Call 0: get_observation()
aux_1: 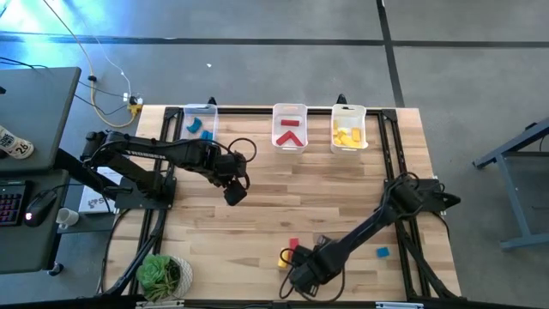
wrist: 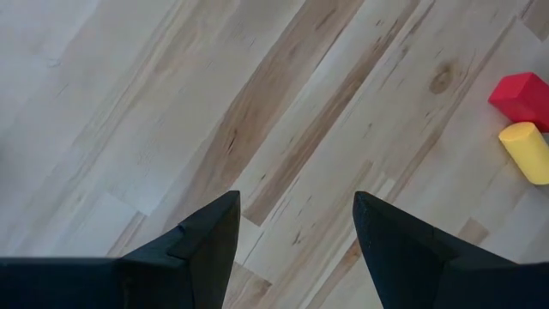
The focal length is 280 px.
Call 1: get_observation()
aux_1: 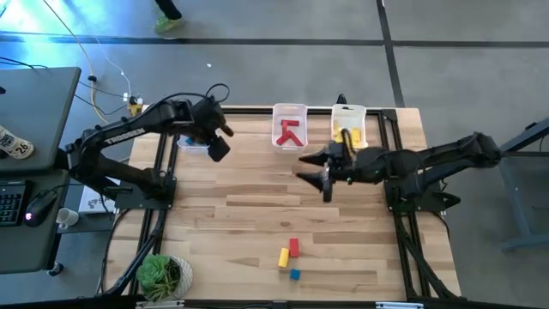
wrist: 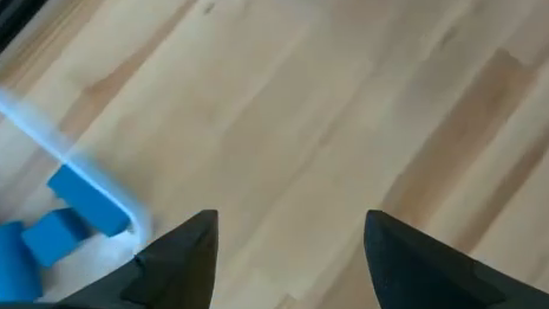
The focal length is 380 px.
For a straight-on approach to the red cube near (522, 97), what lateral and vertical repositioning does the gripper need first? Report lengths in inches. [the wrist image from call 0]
right by 8.7; up by 0.8
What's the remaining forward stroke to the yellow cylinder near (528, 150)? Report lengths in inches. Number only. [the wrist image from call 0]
6.3
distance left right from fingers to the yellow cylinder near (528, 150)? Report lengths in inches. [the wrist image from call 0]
right by 9.3
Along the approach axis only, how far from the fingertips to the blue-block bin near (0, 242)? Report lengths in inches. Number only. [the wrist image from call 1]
5.5
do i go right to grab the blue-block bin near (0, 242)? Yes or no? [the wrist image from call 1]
no
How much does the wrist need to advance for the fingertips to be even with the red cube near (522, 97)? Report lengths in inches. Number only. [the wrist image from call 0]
6.5
